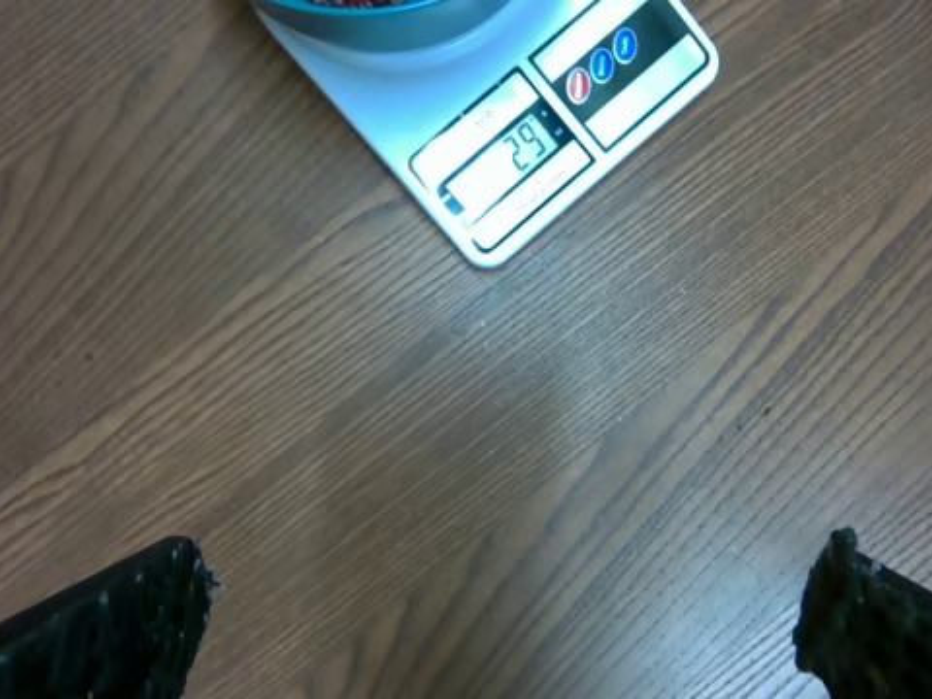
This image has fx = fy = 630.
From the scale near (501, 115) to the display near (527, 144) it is 17 mm.
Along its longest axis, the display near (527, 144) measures 53 mm.
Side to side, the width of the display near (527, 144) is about 22 mm.
